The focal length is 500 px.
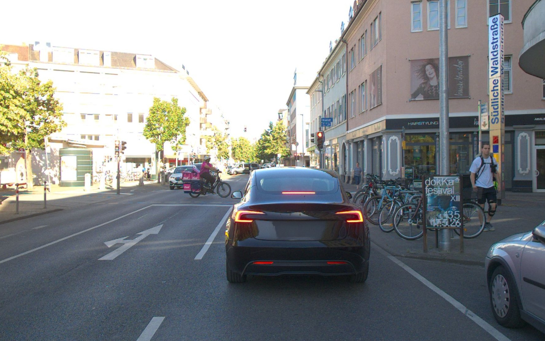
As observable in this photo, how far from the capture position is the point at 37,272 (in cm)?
726

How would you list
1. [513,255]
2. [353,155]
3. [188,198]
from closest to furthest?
[513,255]
[188,198]
[353,155]

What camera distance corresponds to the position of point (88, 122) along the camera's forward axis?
260 ft

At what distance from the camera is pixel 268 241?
19.1ft

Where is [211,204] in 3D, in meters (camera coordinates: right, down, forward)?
(-2.29, 1.22, 18.70)

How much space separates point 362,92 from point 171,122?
18335 mm

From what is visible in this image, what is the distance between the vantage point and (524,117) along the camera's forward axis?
24902 mm

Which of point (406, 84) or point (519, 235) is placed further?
point (406, 84)

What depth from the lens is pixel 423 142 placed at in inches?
1061

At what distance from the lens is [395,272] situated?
279 inches

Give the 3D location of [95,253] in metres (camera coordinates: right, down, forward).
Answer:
(-3.08, 1.37, 8.72)

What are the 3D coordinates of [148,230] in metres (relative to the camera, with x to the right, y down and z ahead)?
(-2.87, 1.33, 11.62)

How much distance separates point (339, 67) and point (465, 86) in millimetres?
18473

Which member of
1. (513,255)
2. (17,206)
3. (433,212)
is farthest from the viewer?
(17,206)

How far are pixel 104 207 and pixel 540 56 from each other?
1581 cm

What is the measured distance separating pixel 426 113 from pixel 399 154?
254 cm

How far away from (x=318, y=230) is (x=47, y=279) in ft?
12.6

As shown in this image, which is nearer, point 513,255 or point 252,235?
point 513,255

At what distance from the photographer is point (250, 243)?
230 inches

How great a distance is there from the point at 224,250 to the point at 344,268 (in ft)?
12.1

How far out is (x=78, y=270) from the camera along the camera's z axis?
7.34 metres

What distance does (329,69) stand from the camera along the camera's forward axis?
49.9 metres

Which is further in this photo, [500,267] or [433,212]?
[433,212]
